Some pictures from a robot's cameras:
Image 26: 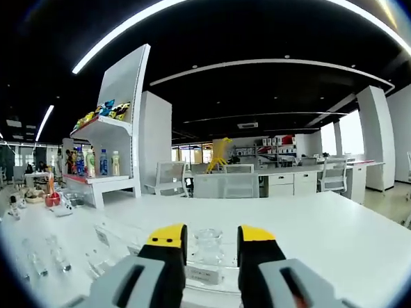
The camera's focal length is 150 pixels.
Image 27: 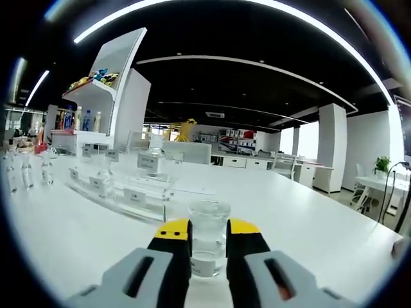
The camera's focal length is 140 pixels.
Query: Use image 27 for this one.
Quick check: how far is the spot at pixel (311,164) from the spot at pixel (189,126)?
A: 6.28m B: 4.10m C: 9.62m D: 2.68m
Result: D
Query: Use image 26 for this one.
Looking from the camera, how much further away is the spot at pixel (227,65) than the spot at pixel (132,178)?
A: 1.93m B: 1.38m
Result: B
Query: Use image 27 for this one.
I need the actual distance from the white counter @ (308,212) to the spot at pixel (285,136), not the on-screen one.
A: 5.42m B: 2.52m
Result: A
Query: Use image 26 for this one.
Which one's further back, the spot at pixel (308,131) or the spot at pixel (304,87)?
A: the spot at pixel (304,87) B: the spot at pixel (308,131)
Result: B
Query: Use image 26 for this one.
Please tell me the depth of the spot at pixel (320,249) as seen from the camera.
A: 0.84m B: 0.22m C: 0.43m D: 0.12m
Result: B
